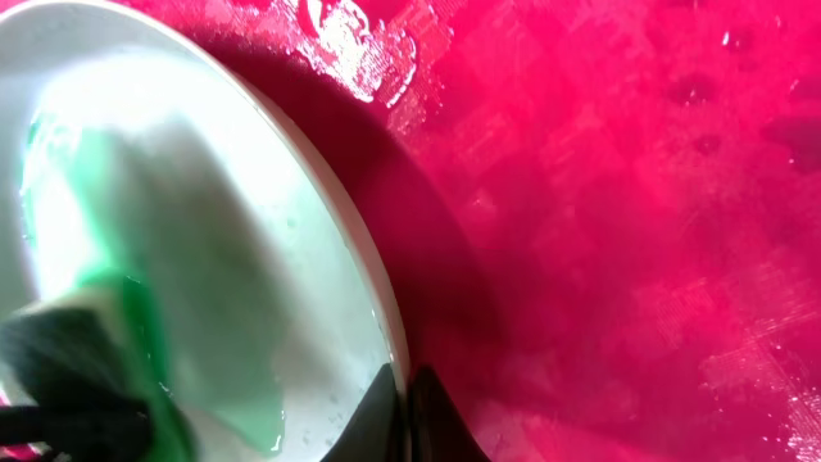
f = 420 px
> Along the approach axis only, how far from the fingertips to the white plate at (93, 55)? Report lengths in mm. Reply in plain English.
The fingertips would come level with the white plate at (93, 55) after a forward move of 57 mm.
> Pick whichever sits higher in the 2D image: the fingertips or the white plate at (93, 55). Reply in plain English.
In the 2D image, the white plate at (93, 55) appears higher than the fingertips.
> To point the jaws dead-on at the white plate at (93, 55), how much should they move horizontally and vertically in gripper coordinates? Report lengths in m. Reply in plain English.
In the gripper's frame, pointing the fingers straight at the white plate at (93, 55) calls for a shift of 0.091 m to the left and 0.067 m up.
